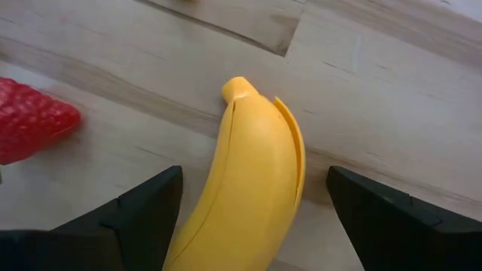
From the camera's perspective, is 'to the left of the red strawberry @ (31, 120)' a wrong description of where the yellow banana @ (252, 191) is?
Yes.
Laying a cloth over one half of the frame, right or left, which half leaves the red strawberry @ (31, 120) uncovered?
Right.
